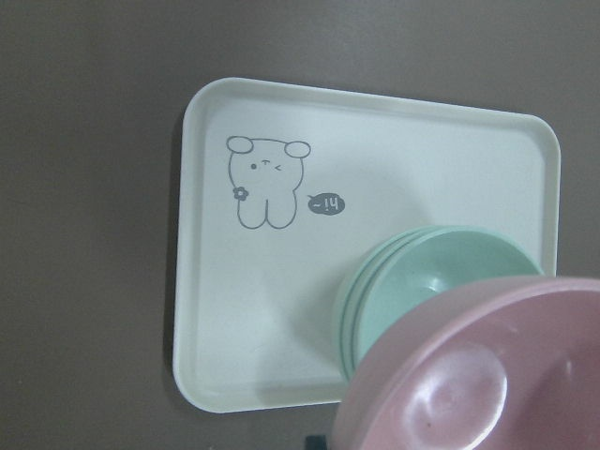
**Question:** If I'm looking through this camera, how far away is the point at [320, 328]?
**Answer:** about 0.314 m

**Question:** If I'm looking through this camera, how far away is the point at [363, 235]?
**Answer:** about 0.323 m

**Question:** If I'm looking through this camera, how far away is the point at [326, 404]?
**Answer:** about 0.318 m

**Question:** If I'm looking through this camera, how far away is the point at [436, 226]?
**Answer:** about 0.342 m

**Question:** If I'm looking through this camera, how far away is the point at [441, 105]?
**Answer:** about 0.336 m

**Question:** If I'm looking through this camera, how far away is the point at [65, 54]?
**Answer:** about 0.265 m

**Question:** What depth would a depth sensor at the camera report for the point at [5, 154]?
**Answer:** about 0.256 m

